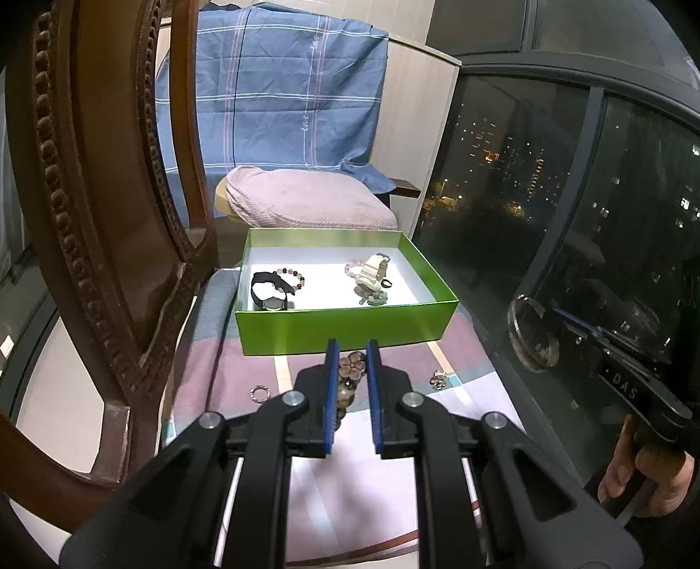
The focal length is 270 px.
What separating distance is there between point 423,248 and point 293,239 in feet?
3.489

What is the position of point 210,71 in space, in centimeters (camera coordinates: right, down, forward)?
(-52.3, -79.1, 67.5)

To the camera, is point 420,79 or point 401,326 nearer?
point 401,326

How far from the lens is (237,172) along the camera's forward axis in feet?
1.900

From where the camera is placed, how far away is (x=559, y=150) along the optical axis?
583 mm

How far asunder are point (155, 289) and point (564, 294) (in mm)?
921

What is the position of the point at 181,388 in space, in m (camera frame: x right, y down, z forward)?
(-0.164, 0.102, 0.214)

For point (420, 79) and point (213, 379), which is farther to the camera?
point (420, 79)

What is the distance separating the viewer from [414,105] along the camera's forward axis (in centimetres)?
99.9

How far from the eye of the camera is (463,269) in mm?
1102

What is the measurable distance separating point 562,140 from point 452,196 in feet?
2.036

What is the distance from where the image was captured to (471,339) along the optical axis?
37.9 centimetres

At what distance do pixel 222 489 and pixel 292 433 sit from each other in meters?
0.027

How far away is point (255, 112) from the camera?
32.80 inches

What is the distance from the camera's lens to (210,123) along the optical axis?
2.562ft

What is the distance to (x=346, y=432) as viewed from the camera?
24.7 cm

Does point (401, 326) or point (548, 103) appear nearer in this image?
point (401, 326)
